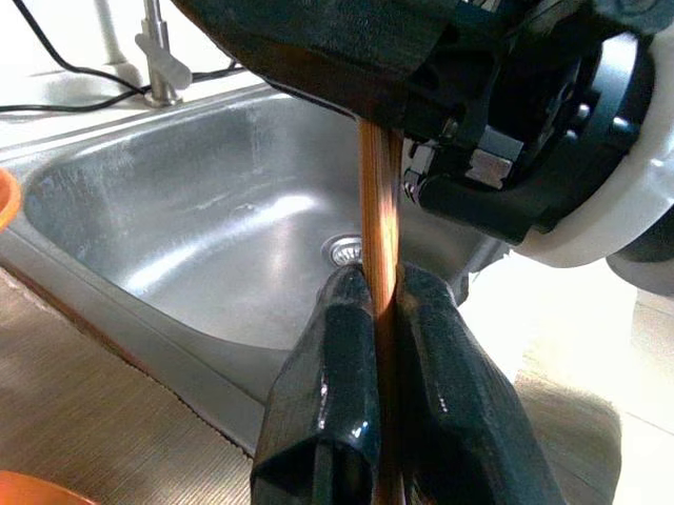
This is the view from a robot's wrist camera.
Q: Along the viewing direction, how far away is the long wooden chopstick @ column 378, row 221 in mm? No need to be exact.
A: about 96 mm
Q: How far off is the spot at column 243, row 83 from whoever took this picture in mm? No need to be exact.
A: about 584 mm
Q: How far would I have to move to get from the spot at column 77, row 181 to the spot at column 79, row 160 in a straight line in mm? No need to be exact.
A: about 19 mm
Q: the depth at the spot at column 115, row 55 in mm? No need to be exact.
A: about 491 mm
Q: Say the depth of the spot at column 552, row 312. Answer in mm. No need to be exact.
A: about 245 mm
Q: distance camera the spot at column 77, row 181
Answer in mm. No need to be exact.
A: about 389 mm
